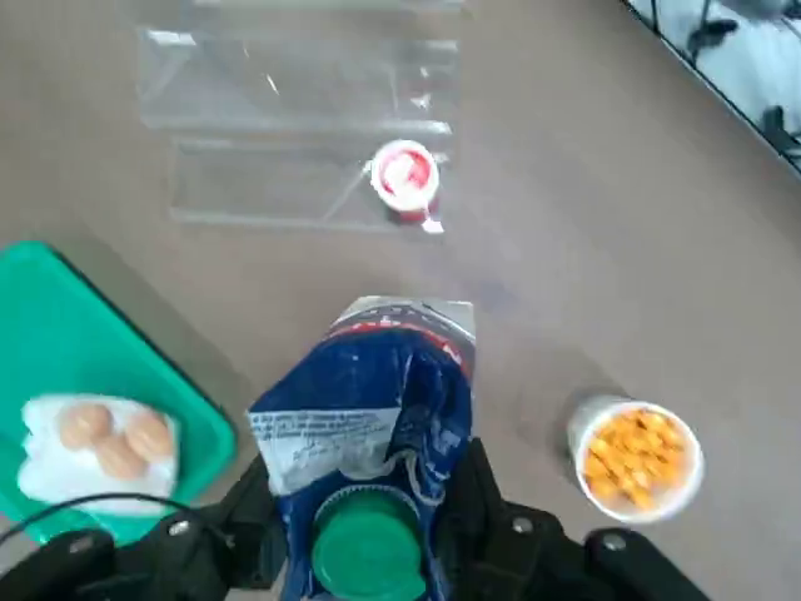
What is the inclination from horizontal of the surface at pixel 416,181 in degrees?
approx. 7°
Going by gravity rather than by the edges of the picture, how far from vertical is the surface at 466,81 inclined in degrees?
approx. 90°
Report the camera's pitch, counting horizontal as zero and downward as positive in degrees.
approx. 84°
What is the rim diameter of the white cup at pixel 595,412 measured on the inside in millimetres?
approx. 110mm
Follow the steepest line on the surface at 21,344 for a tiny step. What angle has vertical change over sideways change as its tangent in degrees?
approx. 3°
